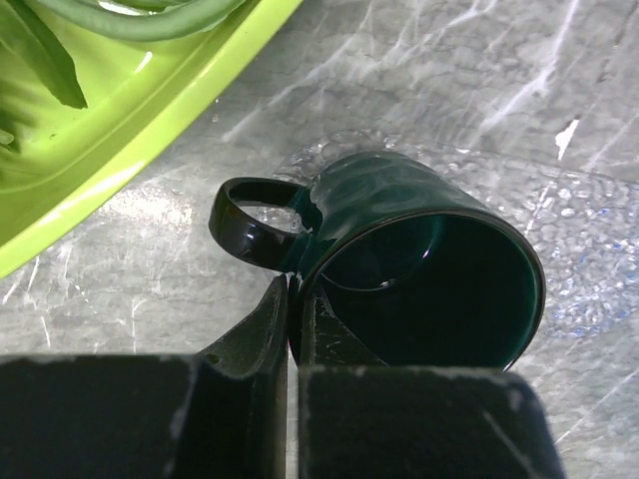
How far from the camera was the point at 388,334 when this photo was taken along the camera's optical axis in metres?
0.18

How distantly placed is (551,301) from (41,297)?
325 millimetres

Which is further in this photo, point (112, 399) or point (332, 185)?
point (332, 185)

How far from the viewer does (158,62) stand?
0.18 m

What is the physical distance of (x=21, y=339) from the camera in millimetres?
221

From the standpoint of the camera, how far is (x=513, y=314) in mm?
149

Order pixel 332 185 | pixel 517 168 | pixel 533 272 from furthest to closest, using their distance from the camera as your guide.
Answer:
pixel 517 168 > pixel 332 185 > pixel 533 272

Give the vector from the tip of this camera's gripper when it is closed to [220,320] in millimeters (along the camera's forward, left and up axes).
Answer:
(88, 54, -30)

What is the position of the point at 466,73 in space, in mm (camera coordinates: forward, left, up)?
(206, -79, 89)

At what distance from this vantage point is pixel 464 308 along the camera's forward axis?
0.568 feet

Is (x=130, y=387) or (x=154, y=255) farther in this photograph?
(x=154, y=255)

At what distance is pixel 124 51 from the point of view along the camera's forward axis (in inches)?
6.78

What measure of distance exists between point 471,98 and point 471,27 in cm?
3.5

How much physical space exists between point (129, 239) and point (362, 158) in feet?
0.43

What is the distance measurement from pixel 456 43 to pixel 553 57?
0.06 meters

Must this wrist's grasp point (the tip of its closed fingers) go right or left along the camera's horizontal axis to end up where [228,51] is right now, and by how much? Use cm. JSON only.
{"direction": "left", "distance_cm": 2.0}

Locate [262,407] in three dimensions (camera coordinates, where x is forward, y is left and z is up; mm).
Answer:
(53, 8, -22)

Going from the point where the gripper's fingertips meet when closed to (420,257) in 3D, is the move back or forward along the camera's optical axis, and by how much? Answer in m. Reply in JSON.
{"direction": "forward", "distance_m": 0.058}

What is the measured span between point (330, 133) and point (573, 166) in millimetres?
154

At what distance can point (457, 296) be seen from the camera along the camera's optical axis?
17.9 centimetres

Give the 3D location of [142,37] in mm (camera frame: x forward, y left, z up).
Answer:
(141, 64, 75)

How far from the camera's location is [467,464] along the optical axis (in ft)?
0.10

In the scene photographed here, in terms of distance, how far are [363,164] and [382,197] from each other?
4.5 centimetres

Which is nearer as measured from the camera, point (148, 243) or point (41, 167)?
point (41, 167)

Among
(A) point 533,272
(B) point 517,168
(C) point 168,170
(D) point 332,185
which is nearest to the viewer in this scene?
(A) point 533,272

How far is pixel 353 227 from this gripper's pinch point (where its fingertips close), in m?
0.04

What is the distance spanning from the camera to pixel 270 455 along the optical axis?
71 millimetres
